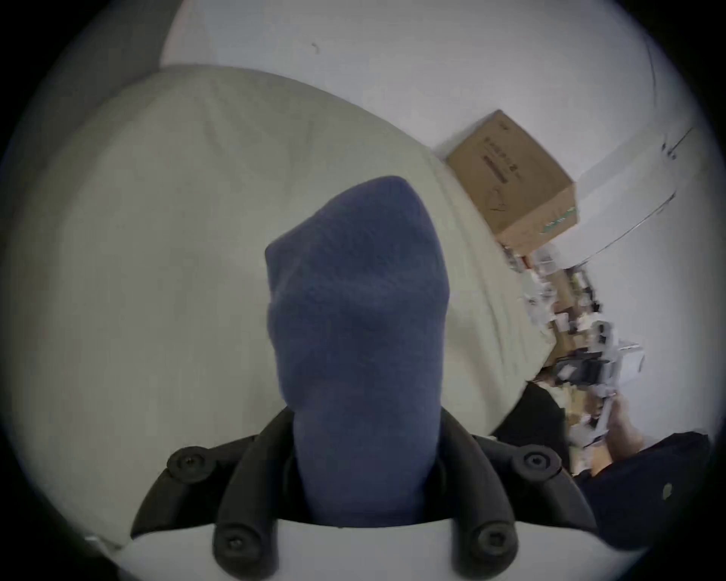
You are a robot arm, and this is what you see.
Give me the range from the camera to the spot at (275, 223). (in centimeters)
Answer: 25.3 cm
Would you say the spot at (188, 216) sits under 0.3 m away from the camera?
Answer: Yes
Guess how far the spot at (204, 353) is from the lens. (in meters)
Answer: 0.155 m
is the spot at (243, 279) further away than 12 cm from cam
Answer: Yes
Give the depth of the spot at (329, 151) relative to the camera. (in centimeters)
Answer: 39.6 cm
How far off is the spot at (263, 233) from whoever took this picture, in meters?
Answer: 0.238 m
